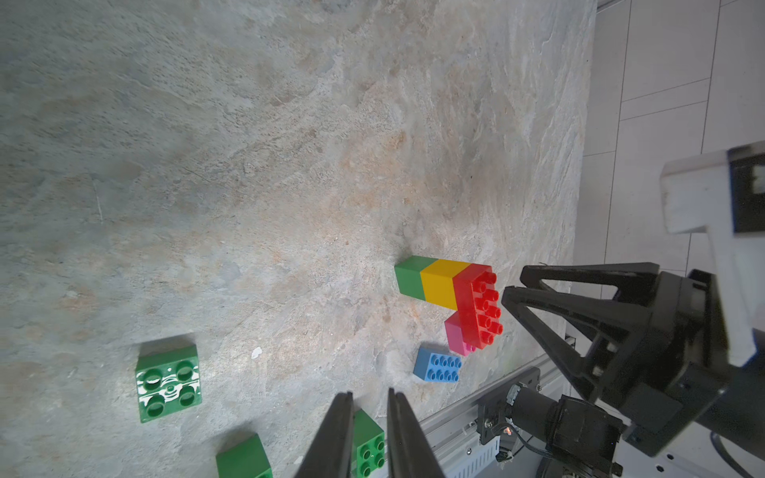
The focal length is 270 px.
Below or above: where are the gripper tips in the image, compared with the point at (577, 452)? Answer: above
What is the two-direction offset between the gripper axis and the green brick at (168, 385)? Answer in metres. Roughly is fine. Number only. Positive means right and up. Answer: [-0.13, -0.06]
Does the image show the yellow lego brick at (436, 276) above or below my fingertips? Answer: above
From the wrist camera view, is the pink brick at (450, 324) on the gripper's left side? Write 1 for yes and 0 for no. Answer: 0
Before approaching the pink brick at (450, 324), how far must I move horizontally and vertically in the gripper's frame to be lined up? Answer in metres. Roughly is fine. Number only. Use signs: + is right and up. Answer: [0.08, -0.09]
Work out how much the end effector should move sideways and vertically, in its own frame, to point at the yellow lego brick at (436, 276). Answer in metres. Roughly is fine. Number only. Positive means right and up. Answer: [0.06, -0.05]
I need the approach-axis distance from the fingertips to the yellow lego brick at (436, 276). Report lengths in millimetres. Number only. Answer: 152
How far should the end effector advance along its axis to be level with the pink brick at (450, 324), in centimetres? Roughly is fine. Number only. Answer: 15
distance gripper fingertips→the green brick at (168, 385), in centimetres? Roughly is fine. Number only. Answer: 15
